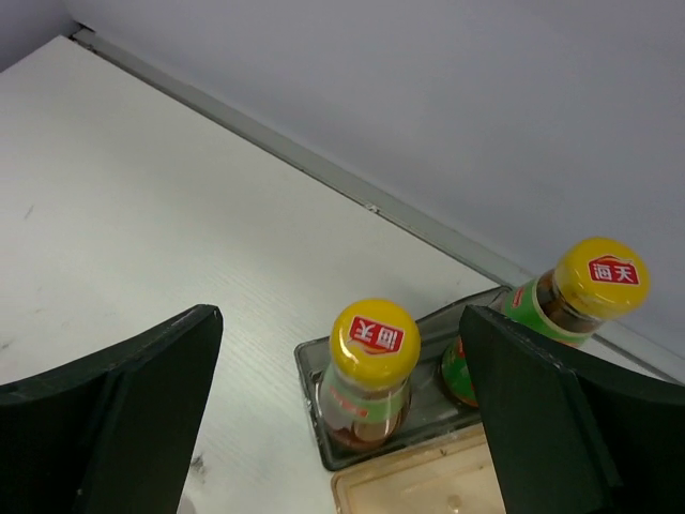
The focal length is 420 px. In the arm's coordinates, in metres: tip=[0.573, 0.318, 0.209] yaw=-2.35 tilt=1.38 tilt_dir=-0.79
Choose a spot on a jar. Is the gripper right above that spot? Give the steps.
Jar: at (365, 391)
Spot straight below the gripper: (338, 321)
Gap right in the image ≈ 0.010 m
Gap up in the image ≈ -0.023 m
Image right, in the arm's axes = (cos(yaw), sin(yaw)) = (cos(-2.35), sin(-2.35)) = (-0.703, -0.711)
Image up, in the arm's axes = (-sin(yaw), cos(yaw)) = (0.711, -0.703)
Move = gap right · image right + gap up · image up = 0.010 · (-0.703, -0.711) + (-0.023) · (0.711, -0.703) = (-0.023, 0.009) m
New position = tip + move = (0.573, 0.318) + (-0.023, 0.009) = (0.550, 0.327) m
Length of the move = √((-0.023)² + 0.009²) = 0.025 m
Lined up (within 0.02 m)? 0.025 ≥ 0.02, so no
